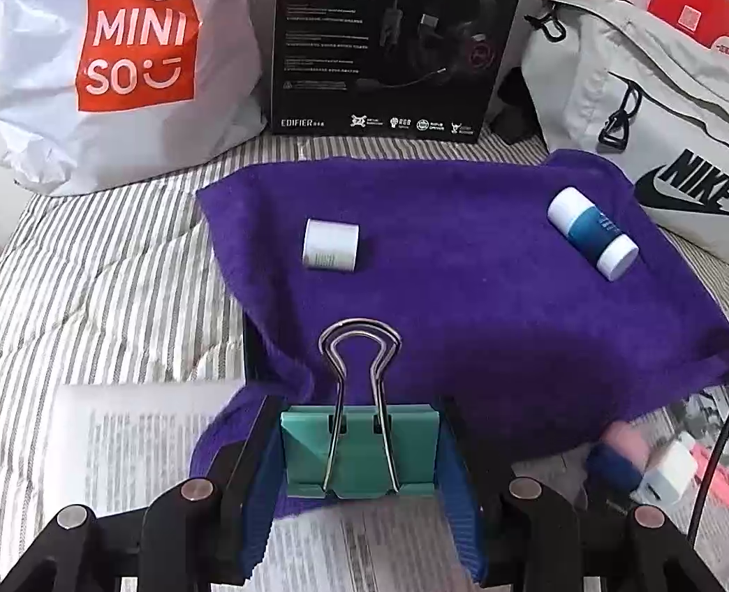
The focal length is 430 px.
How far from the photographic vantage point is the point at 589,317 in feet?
0.878

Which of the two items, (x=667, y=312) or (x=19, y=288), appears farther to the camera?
(x=667, y=312)

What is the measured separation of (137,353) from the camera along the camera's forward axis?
0.715 feet

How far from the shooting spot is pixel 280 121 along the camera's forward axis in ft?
1.194

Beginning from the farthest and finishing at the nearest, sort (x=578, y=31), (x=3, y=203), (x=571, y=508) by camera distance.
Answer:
1. (x=3, y=203)
2. (x=578, y=31)
3. (x=571, y=508)

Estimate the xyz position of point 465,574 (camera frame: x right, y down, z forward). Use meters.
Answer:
(0.046, 0.126, 0.162)

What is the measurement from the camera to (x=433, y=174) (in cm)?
30.7

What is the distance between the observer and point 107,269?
0.253m

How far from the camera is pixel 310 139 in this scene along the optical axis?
14.93 inches

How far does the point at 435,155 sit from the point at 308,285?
0.210m

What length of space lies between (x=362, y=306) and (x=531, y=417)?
0.116 meters

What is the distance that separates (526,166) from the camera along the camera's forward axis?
32.4cm

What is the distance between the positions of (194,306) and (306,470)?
16.6 cm

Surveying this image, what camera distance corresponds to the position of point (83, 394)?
19.0 centimetres

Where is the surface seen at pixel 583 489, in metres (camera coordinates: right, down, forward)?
(0.118, 0.103, 0.191)

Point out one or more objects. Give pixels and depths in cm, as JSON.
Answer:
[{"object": "blue-and-white bottle", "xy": [593, 233], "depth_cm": 28.8}, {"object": "tape roll", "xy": [332, 247], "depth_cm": 24.9}, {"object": "bed", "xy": [87, 275], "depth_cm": 24.9}, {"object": "teal binder clip", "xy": [359, 456], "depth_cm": 10.6}, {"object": "purple towel", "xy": [436, 261], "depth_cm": 28.3}]

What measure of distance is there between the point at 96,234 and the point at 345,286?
0.632 feet

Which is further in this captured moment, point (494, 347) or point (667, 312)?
point (667, 312)
